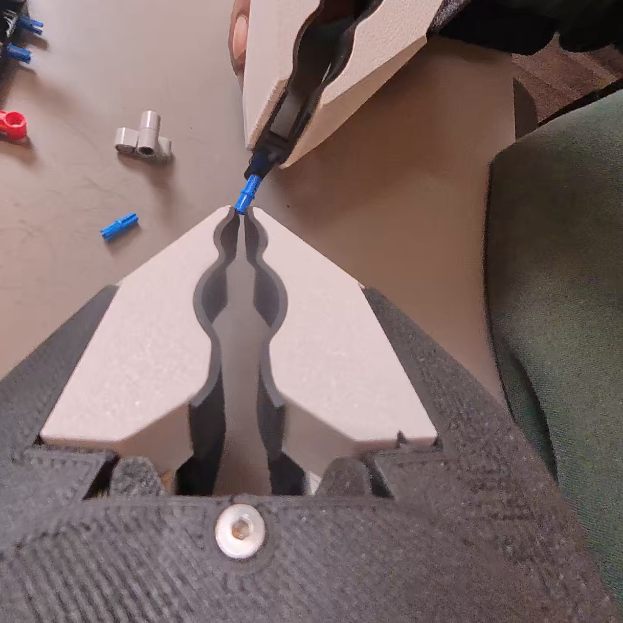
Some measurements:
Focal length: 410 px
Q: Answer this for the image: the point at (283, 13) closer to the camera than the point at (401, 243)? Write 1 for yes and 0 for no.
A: 1
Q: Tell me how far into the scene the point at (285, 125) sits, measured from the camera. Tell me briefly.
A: Roughly 8.1 inches from the viewpoint.
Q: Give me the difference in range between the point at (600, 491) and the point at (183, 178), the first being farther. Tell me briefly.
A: 1.6 inches more distance.
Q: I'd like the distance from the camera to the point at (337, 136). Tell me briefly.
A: Roughly 8.7 inches from the viewpoint.
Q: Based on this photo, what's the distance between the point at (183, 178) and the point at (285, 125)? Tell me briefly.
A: Best guess: 2.7 inches.
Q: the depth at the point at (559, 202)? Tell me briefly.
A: It's roughly 9.7 inches from the lens.
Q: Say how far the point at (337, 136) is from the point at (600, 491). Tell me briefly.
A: Roughly 7.8 inches in a straight line.
